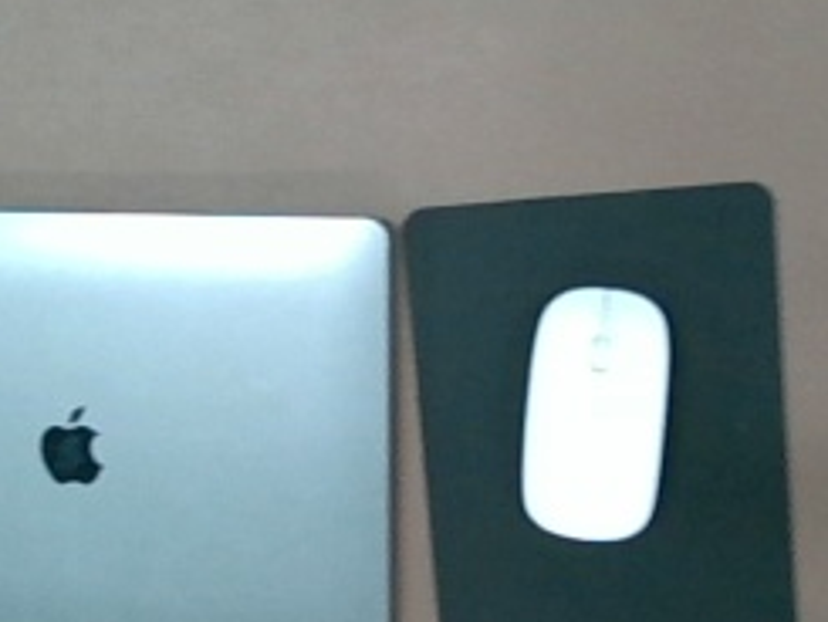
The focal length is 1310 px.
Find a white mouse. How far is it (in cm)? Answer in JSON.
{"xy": [599, 363], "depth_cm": 56.6}
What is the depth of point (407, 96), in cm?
58.1
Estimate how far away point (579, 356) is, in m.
0.568
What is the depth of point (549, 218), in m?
0.580
